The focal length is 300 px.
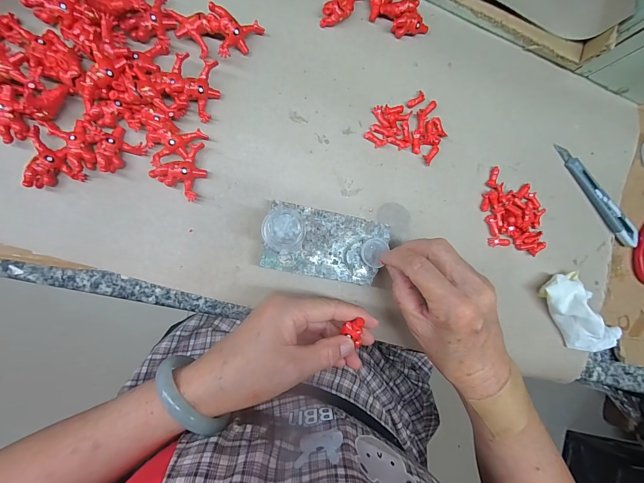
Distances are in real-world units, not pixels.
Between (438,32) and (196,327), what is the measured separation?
16.93 inches

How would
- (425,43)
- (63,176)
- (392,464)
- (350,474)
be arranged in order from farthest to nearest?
(425,43) > (63,176) > (392,464) > (350,474)

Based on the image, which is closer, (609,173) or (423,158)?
(423,158)

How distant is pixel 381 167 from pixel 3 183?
0.32 metres

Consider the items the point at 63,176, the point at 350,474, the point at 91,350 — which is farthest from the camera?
the point at 91,350

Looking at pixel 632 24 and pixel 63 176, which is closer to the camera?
pixel 63 176

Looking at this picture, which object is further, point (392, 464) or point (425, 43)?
point (425, 43)

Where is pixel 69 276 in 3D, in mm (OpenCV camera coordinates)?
(-216, 30, 259)

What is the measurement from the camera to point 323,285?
0.953ft

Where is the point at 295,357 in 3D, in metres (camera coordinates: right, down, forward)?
(-0.019, 0.083, 0.217)

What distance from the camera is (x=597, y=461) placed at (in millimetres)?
1151

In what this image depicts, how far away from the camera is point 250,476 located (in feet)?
0.62

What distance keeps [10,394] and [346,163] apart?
1.46 meters

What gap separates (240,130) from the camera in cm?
27.6

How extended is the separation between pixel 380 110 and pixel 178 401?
0.30 m

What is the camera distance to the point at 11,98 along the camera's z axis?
0.779ft

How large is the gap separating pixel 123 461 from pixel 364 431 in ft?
0.58

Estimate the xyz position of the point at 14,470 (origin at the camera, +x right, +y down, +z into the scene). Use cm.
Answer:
(-20.6, 15.4, 20.3)

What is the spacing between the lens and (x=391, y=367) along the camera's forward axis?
15.87 inches

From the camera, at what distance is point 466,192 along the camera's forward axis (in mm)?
319

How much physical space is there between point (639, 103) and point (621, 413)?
1.46m

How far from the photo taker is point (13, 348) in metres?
1.04

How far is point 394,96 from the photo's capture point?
1.012 ft
